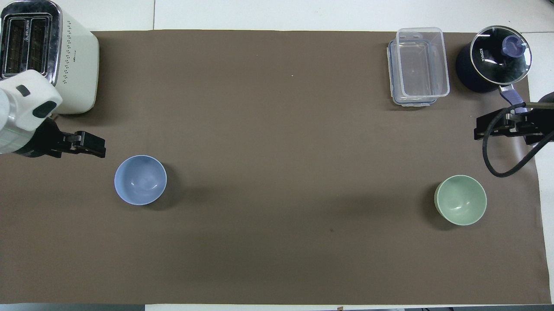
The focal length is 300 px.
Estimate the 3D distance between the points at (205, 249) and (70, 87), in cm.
55.2
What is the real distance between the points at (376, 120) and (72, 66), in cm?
83.5
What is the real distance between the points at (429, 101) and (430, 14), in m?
0.276
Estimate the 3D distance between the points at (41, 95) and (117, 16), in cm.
61.8
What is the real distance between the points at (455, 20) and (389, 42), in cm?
22.3
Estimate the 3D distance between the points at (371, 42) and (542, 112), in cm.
57.7
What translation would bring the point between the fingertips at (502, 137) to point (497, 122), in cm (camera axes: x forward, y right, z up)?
-8.4, -7.2, 1.7
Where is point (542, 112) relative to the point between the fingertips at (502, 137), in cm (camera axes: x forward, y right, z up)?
-12.4, -4.0, 2.5
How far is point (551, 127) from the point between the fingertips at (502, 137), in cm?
13.6
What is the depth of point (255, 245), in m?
0.836
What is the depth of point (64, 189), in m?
0.847
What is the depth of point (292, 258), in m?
0.827
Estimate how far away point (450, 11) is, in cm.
91.2
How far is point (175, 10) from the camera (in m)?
0.913
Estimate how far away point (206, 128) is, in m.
0.872
